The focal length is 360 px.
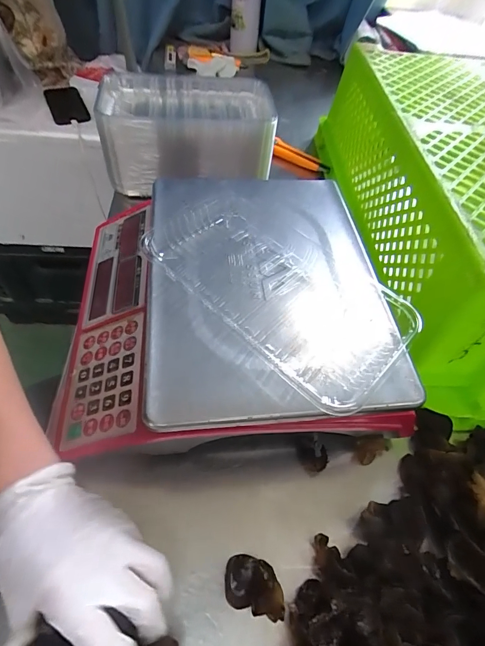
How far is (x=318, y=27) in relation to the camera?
0.686m

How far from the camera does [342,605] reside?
256 mm

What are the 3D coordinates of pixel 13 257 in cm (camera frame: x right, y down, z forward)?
(-66.6, -19.1, 105.4)

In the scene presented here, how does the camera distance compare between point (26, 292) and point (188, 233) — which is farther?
point (26, 292)

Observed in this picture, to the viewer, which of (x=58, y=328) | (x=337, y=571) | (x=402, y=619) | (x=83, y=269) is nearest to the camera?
(x=402, y=619)

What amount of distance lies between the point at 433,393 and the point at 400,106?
312 millimetres

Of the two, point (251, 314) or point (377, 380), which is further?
point (251, 314)

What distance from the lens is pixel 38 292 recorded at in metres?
1.195

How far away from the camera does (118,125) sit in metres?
0.439

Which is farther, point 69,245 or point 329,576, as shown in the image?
point 69,245

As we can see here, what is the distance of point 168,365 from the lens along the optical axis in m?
0.284

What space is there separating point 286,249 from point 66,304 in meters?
1.105

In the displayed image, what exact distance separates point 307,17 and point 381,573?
0.840 metres

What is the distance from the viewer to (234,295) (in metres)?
0.323

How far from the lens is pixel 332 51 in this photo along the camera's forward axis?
0.739 meters

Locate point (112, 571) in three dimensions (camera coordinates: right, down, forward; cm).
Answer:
(-8.6, 16.5, 24.0)

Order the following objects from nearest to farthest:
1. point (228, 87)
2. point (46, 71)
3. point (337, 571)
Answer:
point (337, 571), point (228, 87), point (46, 71)

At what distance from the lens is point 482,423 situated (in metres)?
0.357

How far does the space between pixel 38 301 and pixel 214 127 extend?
1.036 metres

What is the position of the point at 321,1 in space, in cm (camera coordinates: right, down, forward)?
(13.8, -56.3, 63.3)

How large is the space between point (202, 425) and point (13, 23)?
2.779ft

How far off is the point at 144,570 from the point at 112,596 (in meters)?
0.025

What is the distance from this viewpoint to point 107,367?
0.331m
